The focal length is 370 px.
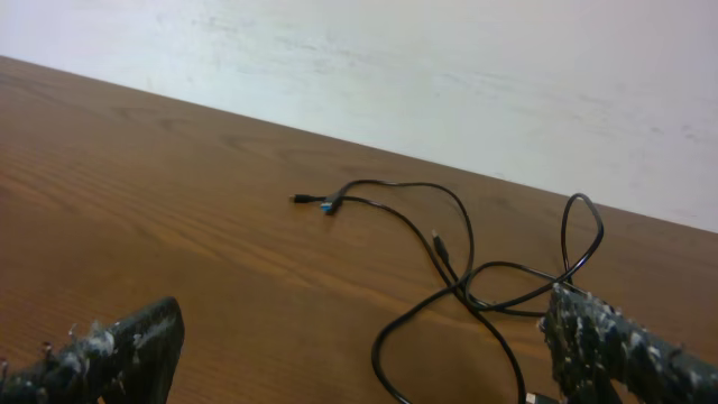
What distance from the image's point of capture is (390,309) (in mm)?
322

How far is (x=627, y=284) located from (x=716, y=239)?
24.6 cm

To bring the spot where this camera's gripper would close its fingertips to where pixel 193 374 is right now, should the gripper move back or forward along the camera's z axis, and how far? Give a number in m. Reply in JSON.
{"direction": "forward", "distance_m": 0.151}

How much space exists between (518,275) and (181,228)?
0.356 m

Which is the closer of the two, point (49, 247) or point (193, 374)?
point (193, 374)

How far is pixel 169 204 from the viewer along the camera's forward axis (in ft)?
1.301

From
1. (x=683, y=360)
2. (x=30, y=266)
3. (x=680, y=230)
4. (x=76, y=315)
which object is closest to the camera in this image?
(x=683, y=360)

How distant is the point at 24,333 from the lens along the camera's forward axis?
0.251 meters

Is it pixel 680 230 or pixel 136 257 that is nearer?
pixel 136 257

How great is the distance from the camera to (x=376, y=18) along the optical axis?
19.67 inches

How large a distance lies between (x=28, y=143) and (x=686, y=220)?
2.949 feet

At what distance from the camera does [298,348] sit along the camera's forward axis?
27.6 cm

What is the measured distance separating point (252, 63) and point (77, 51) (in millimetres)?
352

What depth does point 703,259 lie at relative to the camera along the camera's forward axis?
471 mm

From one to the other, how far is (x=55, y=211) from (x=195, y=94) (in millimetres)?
335

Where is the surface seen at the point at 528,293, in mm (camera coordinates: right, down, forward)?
(175, 94, 367)

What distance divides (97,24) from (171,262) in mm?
538

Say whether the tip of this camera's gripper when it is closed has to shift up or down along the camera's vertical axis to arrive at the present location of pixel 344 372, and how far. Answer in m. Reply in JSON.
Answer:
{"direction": "down", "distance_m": 0.090}

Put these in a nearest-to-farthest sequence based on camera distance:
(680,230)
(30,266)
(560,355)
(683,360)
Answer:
(683,360)
(560,355)
(30,266)
(680,230)

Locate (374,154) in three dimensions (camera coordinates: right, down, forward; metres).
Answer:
(0.029, -0.073, 0.581)

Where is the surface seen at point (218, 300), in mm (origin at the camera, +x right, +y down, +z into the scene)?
(-114, 83, 302)

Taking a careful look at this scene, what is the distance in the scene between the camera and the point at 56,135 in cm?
48.4

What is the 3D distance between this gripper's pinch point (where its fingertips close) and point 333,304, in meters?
0.229

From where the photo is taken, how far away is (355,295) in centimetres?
32.8

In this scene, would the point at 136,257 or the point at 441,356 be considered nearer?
the point at 441,356

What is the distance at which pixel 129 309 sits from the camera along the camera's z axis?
0.280 m

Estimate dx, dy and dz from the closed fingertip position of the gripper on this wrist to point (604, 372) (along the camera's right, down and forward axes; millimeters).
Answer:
(51, 0, -21)
